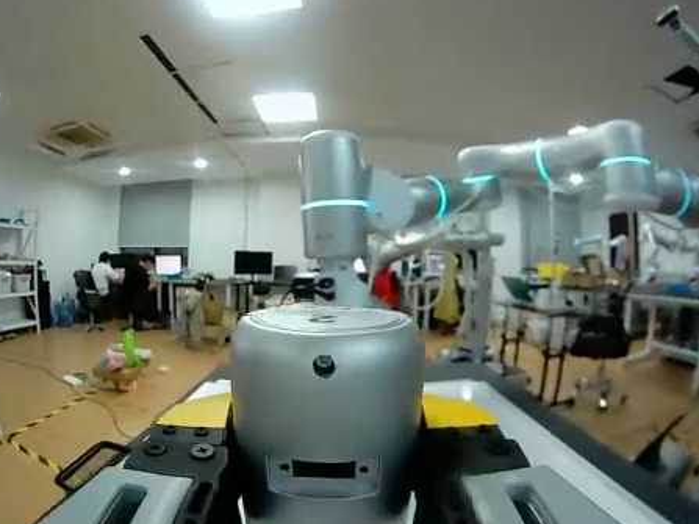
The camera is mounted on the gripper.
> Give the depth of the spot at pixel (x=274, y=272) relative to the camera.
4.67 meters
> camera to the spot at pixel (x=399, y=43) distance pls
2.08 meters
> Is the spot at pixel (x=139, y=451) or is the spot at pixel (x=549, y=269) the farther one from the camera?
The spot at pixel (x=549, y=269)
